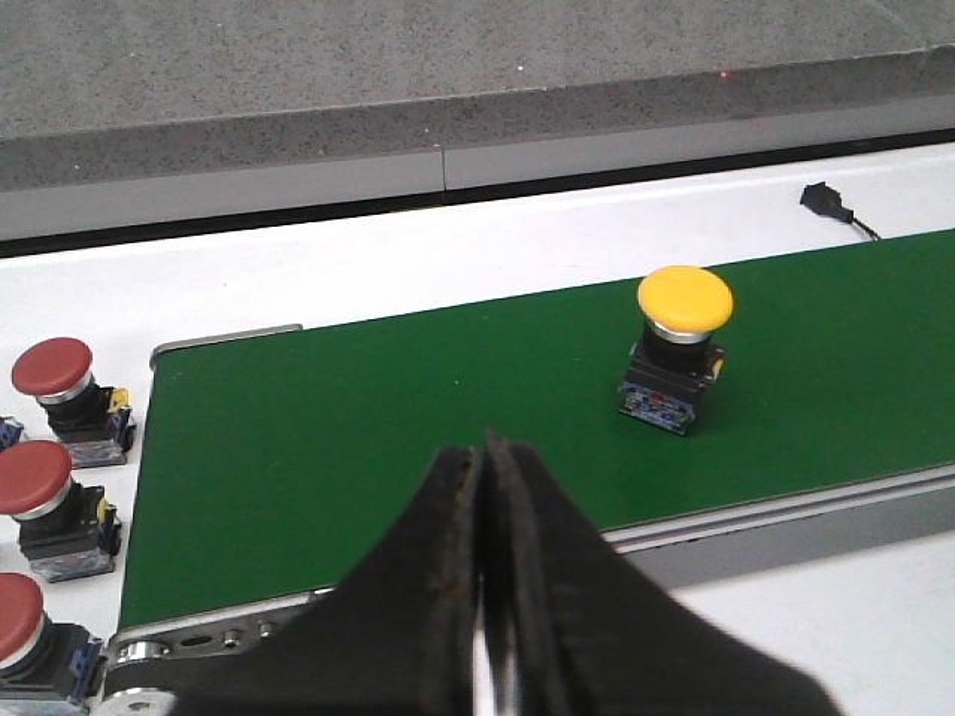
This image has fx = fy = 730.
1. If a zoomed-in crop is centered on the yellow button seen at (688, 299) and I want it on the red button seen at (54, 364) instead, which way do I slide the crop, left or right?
Left
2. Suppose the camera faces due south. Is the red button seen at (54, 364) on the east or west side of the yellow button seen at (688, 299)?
East
